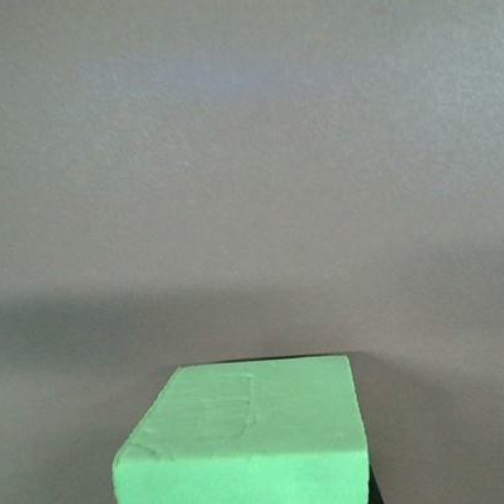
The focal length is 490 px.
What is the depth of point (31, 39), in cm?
16.3
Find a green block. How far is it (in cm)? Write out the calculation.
Location: (241, 478)
Edge pixels: (114, 481), (367, 481)
Apparent size = 367 - 114 = 253 px
True size ~ 6.1 cm
Distance = focal length * true size / apparent size = 490 * 6.1 / 253 = 11.8 cm
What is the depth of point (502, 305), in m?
0.168
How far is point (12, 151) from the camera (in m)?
0.172
